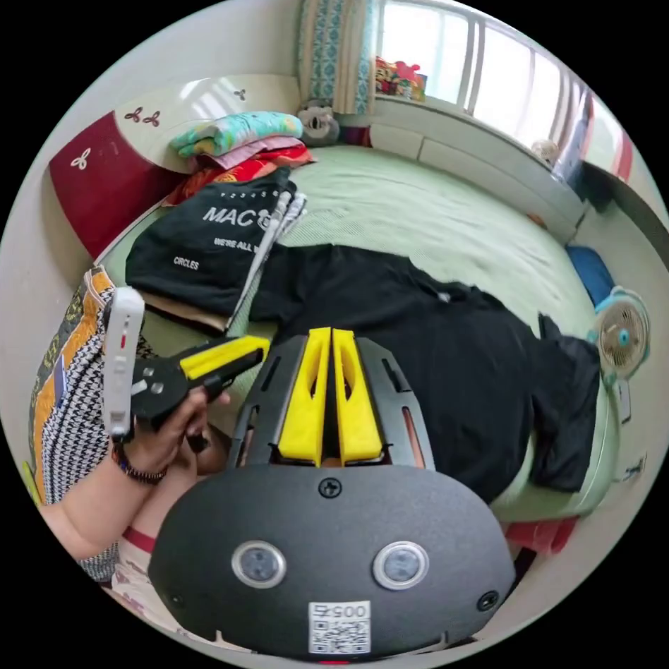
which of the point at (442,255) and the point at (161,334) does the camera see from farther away point at (442,255)
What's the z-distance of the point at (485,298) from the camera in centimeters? 32.8
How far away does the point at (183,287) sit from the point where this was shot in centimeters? 25.9
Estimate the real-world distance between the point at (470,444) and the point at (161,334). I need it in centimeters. 56.3
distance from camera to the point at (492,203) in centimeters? 71.5
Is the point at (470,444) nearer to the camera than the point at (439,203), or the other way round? point at (470,444)
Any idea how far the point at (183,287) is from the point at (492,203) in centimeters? 133.2
